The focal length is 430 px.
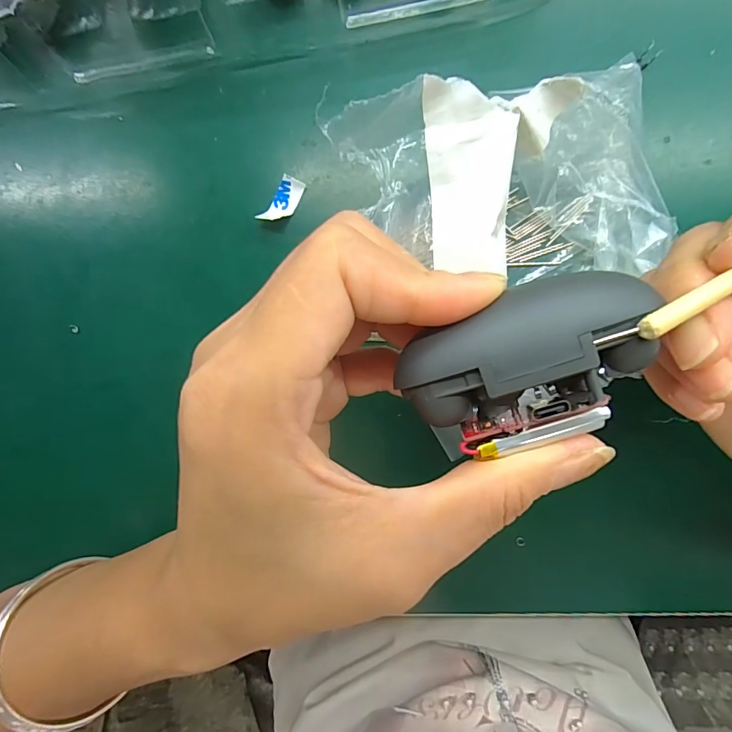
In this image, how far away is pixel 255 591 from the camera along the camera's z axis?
105 mm

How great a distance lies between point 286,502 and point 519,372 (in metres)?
0.061

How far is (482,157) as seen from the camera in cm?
14.4

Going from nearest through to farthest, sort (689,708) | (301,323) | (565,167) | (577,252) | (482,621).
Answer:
(301,323)
(565,167)
(577,252)
(482,621)
(689,708)

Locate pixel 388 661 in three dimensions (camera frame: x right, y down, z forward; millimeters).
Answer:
(15, 200, 293)

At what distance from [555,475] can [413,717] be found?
0.210 meters

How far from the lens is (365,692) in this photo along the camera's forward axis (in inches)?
11.41

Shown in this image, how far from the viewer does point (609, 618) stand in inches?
12.71

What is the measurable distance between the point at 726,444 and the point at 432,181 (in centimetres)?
13.9

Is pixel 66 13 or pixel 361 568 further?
pixel 66 13

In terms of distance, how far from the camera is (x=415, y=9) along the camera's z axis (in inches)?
7.30

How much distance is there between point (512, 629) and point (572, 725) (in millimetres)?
79

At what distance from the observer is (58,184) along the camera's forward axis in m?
0.196

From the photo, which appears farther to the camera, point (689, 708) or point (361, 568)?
point (689, 708)

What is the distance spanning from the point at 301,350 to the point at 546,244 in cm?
14.3

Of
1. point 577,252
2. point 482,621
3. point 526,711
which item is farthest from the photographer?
point 482,621

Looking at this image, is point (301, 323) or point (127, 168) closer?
point (301, 323)

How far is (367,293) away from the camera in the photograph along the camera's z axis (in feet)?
0.307

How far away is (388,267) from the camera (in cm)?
9.5

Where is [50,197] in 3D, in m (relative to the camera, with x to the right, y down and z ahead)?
(-0.141, -0.076, 0.195)

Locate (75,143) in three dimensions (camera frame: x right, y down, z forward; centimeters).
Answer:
(-13.0, -9.9, 19.4)

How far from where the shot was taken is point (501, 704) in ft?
0.763

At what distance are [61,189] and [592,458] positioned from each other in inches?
9.30
